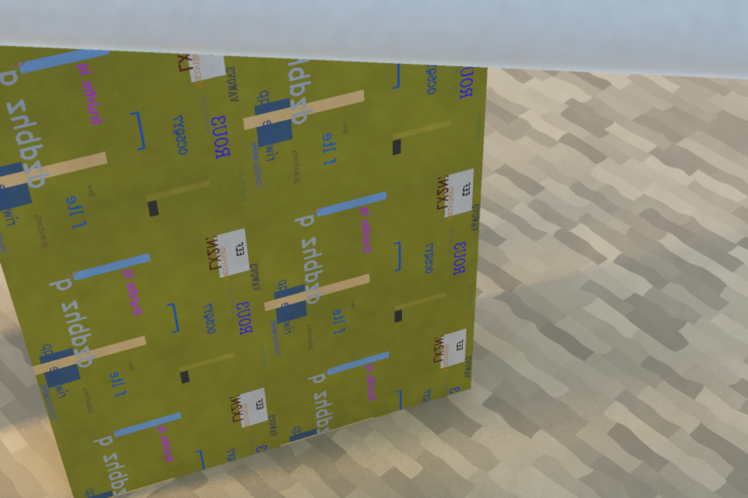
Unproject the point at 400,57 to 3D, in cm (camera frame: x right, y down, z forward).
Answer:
(0.7, -4.9, 33.1)

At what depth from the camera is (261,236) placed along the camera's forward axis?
54.1 cm

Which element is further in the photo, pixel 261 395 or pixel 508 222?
pixel 508 222

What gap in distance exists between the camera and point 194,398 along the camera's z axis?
23.38 inches

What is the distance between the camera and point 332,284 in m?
0.576

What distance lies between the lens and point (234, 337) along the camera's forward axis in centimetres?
57.6

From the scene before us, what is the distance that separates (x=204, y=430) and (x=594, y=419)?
0.641 ft

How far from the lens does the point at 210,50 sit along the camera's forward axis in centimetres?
32.7

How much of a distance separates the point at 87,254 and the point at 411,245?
0.477 ft

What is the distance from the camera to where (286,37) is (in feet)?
1.043

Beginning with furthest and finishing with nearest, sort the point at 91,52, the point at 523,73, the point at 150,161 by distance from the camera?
the point at 523,73 → the point at 150,161 → the point at 91,52

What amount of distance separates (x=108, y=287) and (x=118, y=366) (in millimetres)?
49

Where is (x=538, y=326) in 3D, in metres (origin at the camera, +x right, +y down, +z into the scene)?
(0.089, 0.042, 0.696)

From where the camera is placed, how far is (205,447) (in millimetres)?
620

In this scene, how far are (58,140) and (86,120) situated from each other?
0.013 metres

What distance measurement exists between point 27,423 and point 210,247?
0.185m

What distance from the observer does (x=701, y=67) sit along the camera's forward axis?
33.7 centimetres

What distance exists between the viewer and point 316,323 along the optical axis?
58.9cm

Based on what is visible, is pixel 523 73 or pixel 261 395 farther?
pixel 523 73

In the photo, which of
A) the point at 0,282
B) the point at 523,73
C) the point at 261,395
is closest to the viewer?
the point at 261,395

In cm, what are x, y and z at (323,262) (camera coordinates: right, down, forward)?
(-2.2, 0.6, 56.4)

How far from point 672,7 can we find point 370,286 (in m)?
0.289
